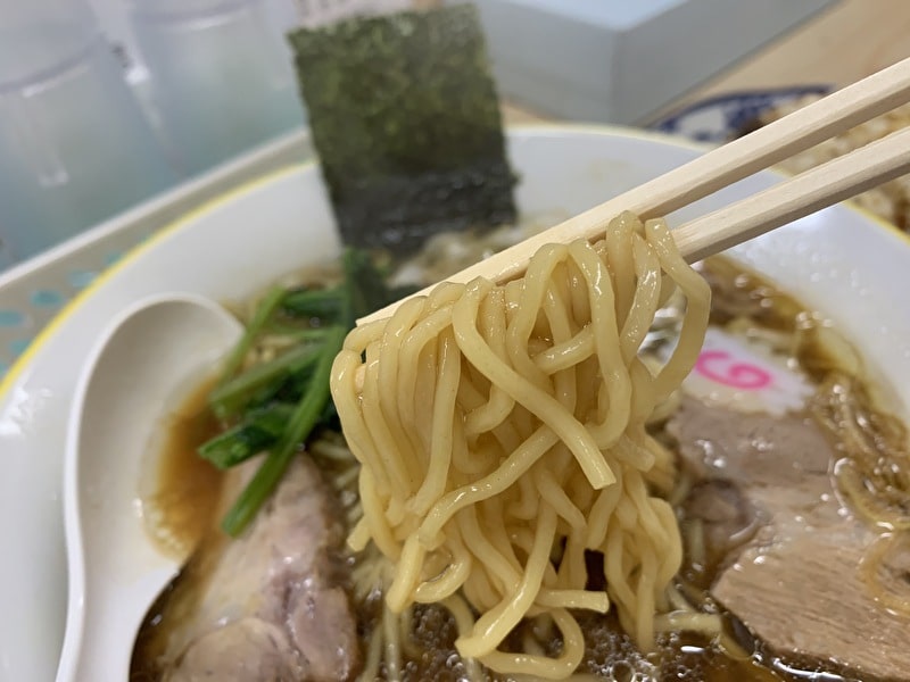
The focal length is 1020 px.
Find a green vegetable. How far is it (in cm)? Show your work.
Position in the image: (288, 379)
Opposite edges: (222, 526), (361, 251)
Size in pixels = sqrt((361 - 222)**2 + (526 - 251)**2) = 308 px
True size ~ 7.0 cm
Depth = focal length * true size / size in pixels = 1020 * 7.0 / 308 = 23.2 cm
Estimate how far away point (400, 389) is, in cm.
16.2
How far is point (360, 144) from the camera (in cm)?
25.8
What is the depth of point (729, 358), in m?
0.232
